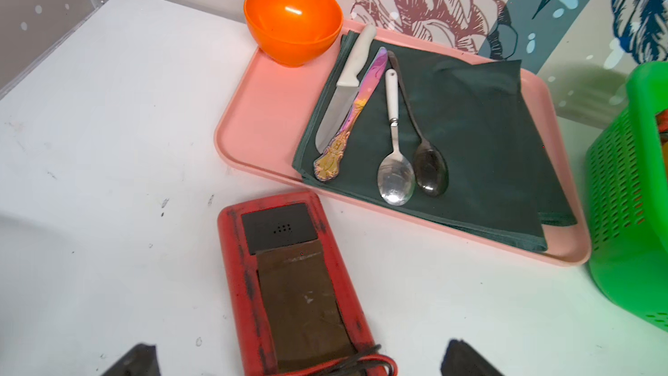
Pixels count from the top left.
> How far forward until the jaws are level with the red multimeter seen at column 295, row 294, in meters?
0.091 meters.
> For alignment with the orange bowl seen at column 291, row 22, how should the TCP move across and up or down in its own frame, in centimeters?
Left by 1.3 centimeters and up by 8.5 centimeters.
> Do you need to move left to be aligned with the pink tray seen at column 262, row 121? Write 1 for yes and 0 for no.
1
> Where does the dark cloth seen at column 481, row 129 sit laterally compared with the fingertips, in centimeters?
Right by 20.7 centimeters.
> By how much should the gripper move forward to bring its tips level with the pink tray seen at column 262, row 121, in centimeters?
25.9 centimeters.
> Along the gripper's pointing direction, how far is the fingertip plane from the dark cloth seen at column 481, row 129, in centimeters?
27.4 centimeters.
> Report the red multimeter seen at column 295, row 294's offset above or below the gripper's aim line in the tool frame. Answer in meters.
Down by 0.069 meters.
